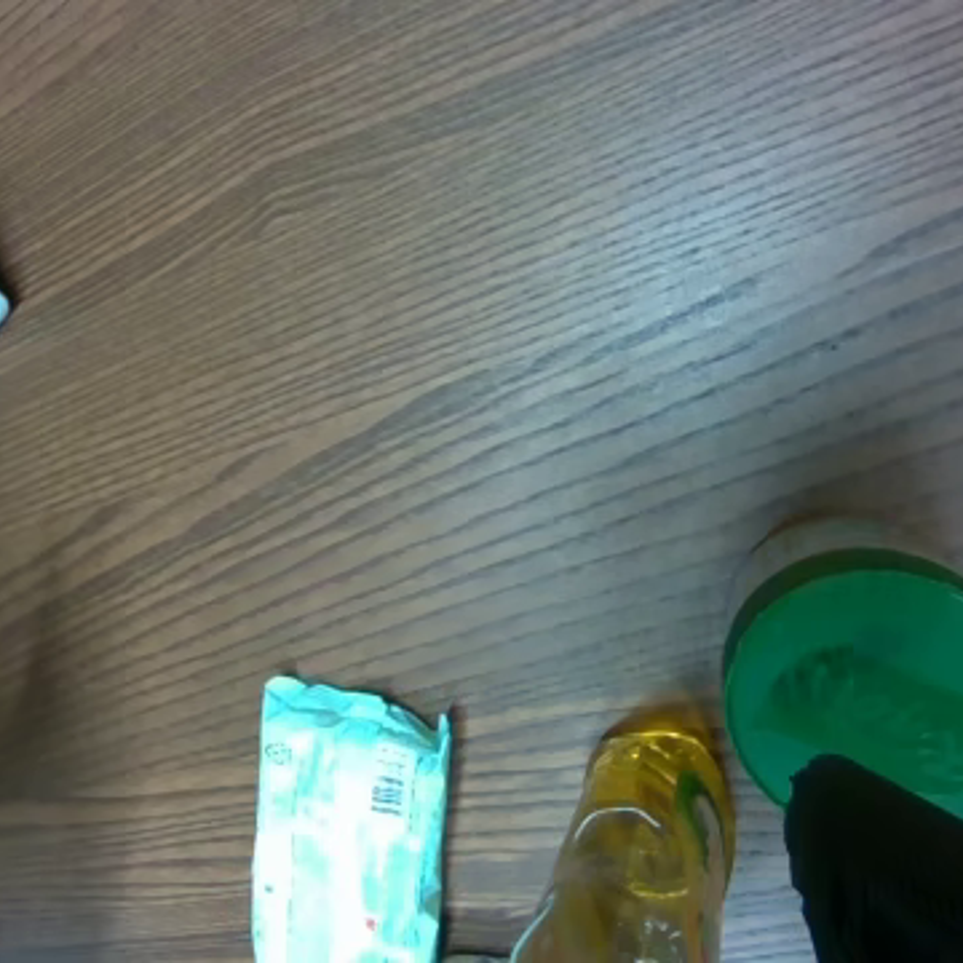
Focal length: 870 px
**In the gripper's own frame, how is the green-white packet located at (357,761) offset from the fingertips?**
The hand-frame displacement from the fingertips to the green-white packet located at (357,761) is 0.3 inches to the left, 6.0 inches down and 6.8 inches forward.

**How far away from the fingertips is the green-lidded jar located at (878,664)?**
About 5.8 inches from the green-lidded jar located at (878,664).

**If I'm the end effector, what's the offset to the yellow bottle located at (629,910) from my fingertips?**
2.4 inches to the right, 4.4 inches down and 2.9 inches forward, relative to the hand.

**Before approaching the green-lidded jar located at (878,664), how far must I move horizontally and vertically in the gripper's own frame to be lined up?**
The in-plane displacement from the gripper axis to the green-lidded jar located at (878,664) amounts to 4.4 inches to the right and 1.8 inches down.

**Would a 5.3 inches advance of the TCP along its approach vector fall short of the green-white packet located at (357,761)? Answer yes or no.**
Yes.

